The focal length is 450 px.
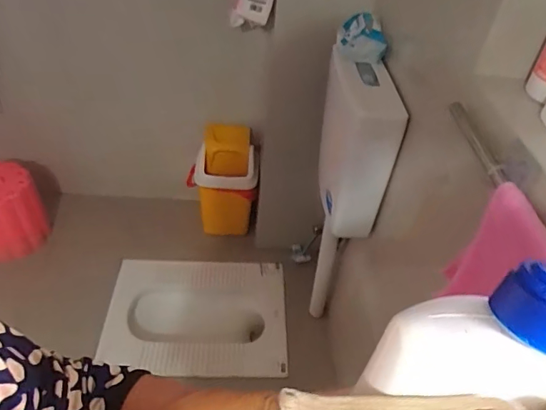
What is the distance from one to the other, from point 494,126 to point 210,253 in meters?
1.219

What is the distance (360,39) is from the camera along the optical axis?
0.977m

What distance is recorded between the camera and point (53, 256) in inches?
61.56

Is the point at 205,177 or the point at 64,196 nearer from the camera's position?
the point at 205,177

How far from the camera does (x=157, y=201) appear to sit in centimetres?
180.4

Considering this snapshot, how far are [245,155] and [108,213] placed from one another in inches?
23.20

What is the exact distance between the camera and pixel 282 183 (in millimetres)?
1727

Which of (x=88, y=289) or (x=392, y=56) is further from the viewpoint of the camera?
(x=88, y=289)

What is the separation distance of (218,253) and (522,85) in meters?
1.229

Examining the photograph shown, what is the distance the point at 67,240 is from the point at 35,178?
306mm

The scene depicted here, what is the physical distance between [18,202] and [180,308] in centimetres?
61.6

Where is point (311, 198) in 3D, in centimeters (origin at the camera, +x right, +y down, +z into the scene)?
(14.6, -2.6, 169.2)

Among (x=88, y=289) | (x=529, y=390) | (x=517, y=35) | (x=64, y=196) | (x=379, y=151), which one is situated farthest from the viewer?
(x=64, y=196)

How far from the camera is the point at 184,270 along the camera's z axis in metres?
1.622

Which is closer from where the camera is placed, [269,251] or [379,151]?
[379,151]

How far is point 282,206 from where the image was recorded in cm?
170.6

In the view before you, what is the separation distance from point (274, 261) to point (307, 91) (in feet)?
2.071

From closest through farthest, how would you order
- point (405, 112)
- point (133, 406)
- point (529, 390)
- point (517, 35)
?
point (529, 390)
point (133, 406)
point (517, 35)
point (405, 112)

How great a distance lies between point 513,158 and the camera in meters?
0.507

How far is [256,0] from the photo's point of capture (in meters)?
1.152

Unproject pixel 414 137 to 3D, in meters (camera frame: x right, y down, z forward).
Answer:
(0.273, -0.130, 0.860)

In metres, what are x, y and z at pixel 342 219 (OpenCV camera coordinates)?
(0.167, 0.035, 1.069)

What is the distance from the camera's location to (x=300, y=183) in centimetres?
171.0
